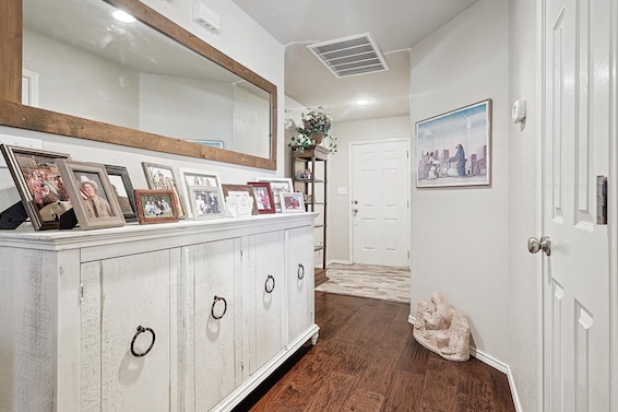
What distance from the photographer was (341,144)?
223 inches

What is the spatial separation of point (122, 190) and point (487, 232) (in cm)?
220

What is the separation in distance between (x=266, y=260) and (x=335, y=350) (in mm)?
1004

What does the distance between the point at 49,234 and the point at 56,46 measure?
83 centimetres

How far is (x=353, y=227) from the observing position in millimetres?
5625

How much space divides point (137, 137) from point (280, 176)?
1401 mm

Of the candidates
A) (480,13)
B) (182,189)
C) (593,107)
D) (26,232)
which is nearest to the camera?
(593,107)

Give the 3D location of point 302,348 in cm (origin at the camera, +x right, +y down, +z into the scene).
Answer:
(-5, 103, 239)

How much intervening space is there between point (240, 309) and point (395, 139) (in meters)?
4.39

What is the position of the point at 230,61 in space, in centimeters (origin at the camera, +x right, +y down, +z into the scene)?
(-52, -96, 215)

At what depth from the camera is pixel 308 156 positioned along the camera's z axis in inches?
166

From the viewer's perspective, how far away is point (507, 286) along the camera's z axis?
2126 mm

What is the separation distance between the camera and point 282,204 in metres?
2.42

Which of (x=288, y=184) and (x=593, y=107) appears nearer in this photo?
(x=593, y=107)

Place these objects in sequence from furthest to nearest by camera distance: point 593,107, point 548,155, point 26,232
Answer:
point 548,155 > point 26,232 > point 593,107

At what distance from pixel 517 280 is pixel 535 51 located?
1165 millimetres

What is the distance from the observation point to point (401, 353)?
236 centimetres

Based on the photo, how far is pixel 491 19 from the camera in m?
2.19

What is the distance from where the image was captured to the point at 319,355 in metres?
2.29

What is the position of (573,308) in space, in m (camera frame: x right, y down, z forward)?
(0.72, 0.28, 0.92)

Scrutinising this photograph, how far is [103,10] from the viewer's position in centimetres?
138

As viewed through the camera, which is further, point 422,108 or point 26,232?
point 422,108

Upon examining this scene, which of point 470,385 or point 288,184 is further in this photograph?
point 288,184
